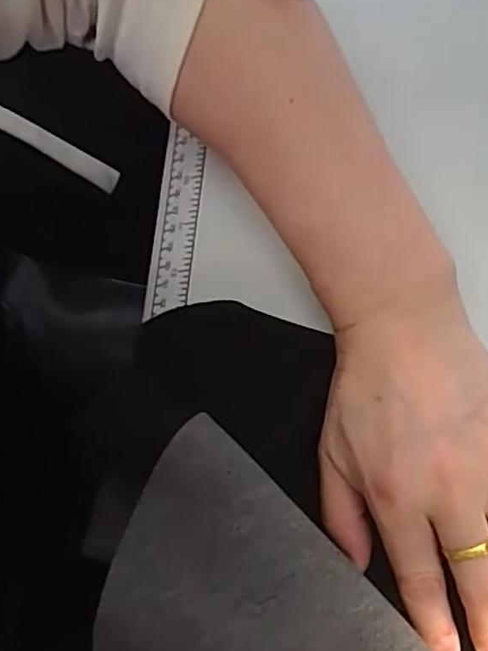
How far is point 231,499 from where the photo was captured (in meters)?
0.241

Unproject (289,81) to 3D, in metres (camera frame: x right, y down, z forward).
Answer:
(0.018, -0.087, 0.238)

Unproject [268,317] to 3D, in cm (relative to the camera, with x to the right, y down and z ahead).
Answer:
(1.3, -0.3, 29.4)

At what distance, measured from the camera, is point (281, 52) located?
0.237 meters

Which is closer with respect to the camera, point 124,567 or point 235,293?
point 124,567

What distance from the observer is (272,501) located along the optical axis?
242 millimetres

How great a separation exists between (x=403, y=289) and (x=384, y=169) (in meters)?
0.046

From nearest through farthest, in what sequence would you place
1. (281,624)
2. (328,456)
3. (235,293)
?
1. (281,624)
2. (328,456)
3. (235,293)

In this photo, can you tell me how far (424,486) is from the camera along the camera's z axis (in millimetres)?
223

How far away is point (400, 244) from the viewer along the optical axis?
0.245m

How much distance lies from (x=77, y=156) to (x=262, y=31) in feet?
1.140

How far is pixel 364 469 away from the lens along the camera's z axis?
0.233 m

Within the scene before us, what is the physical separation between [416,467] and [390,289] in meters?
0.072

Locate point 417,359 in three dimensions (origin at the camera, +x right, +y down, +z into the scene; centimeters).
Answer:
(7.0, 1.4, 23.9)

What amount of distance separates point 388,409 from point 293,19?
5.81 inches

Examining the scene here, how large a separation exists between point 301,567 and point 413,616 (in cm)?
5.0

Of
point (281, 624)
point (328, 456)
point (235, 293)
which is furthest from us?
point (235, 293)

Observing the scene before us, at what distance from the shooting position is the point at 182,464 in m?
0.248

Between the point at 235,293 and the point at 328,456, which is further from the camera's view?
the point at 235,293

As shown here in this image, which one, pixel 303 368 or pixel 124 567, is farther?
pixel 303 368

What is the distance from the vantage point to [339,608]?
0.743 ft

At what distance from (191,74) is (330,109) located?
0.179 feet

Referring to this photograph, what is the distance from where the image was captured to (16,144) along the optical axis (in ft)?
1.749
